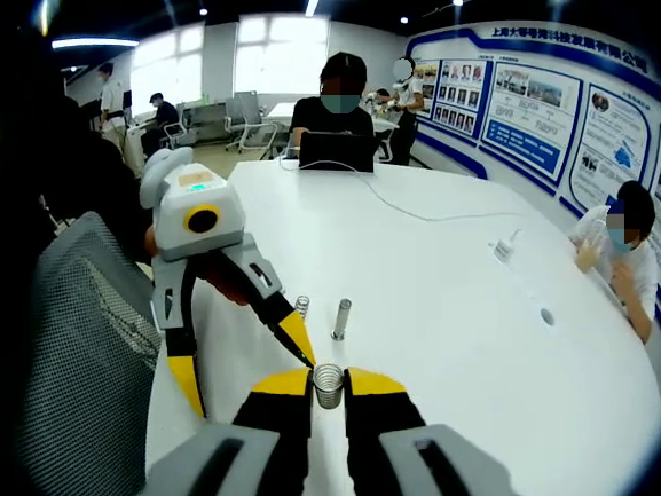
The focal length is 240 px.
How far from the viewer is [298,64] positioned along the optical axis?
3444mm

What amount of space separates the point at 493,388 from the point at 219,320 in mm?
341

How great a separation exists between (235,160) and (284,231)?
322.7 centimetres

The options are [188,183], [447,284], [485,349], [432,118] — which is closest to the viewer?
[188,183]

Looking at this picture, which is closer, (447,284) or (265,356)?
(265,356)

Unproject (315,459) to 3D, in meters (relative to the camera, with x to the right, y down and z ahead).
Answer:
(-0.013, 0.182, 0.148)

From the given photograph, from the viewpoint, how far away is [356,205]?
1.712ft

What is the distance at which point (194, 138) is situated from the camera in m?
3.620

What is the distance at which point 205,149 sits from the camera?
3.683 m

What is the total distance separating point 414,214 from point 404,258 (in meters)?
0.171

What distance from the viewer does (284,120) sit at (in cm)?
185.0

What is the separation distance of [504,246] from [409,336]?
1.005 feet

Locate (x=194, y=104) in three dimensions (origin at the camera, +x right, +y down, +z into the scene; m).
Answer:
(-2.483, -2.651, 3.339)

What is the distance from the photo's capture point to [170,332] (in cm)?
14.2

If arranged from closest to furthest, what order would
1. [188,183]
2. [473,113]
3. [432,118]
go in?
[188,183] < [473,113] < [432,118]

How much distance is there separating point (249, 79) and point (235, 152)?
1.557 metres

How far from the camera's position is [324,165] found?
2.251ft

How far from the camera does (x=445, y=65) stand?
2.528 meters

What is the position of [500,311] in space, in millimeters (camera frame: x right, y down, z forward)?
(267, 97, 303)

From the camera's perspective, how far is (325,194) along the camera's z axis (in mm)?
557

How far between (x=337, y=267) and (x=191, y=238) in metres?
0.229

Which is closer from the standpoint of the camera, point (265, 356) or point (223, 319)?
point (265, 356)

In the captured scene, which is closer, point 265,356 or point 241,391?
point 241,391
